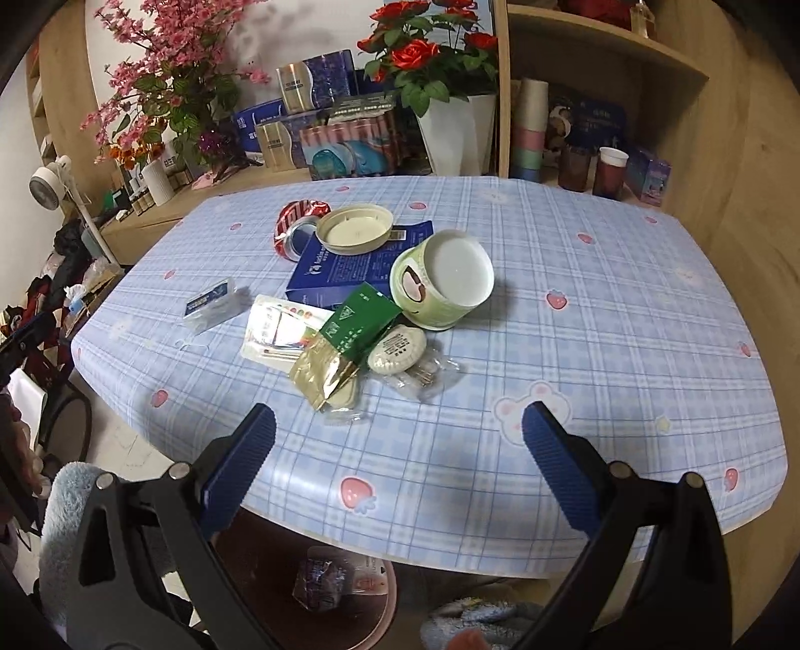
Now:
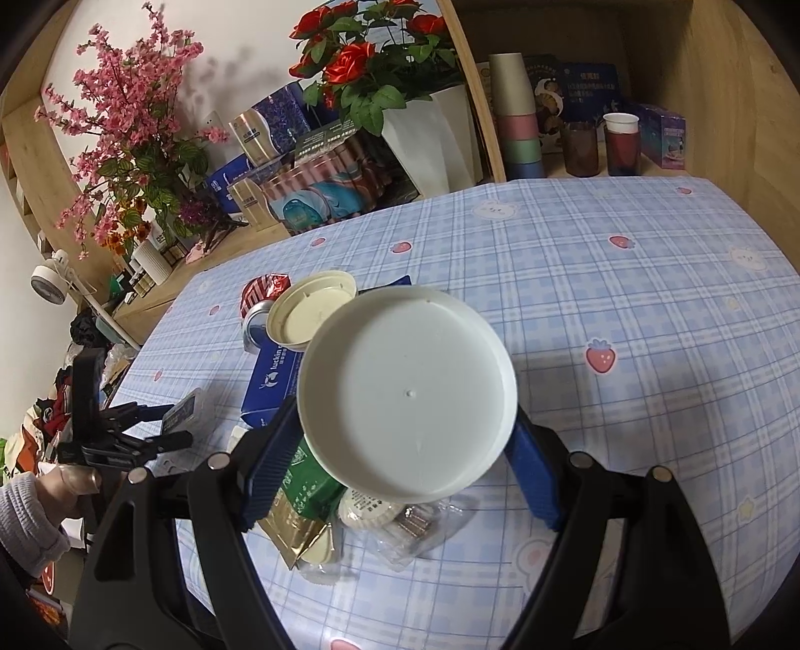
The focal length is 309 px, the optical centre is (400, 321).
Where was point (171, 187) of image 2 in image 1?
[198, 114]
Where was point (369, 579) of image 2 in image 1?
[382, 420]
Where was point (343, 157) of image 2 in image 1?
[380, 125]
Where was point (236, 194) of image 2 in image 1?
[263, 134]
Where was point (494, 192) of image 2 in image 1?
[497, 183]
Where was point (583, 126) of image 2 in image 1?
[582, 151]
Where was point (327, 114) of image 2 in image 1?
[369, 86]
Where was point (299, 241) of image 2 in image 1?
[323, 185]
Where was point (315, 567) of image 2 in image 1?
[336, 411]
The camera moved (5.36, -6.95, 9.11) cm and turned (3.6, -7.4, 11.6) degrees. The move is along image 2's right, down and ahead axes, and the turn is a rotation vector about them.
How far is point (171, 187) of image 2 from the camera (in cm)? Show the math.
Same point in image 1: (198, 114)
Lens distortion: too large to triangulate
Estimated depth ≈ 78.0 cm
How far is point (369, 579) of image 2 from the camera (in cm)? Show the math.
Same point in image 1: (382, 420)
Lens distortion: too large to triangulate
Estimated depth ≈ 14.3 cm
